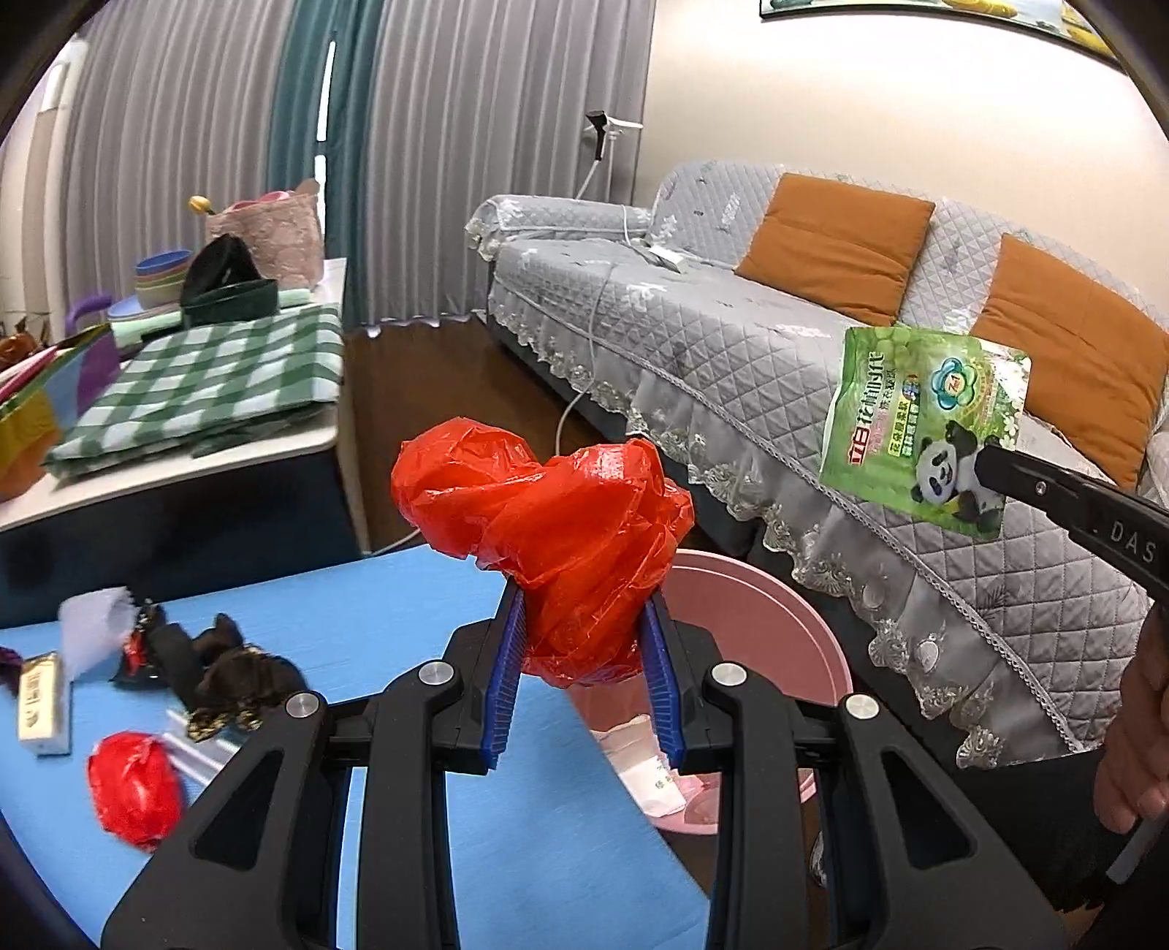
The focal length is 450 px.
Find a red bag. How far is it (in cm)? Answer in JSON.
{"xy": [586, 529], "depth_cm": 10.4}
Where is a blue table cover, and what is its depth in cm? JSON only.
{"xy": [557, 862], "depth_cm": 14.9}
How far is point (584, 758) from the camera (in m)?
0.199
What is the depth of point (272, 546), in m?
0.250
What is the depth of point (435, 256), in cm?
180.8
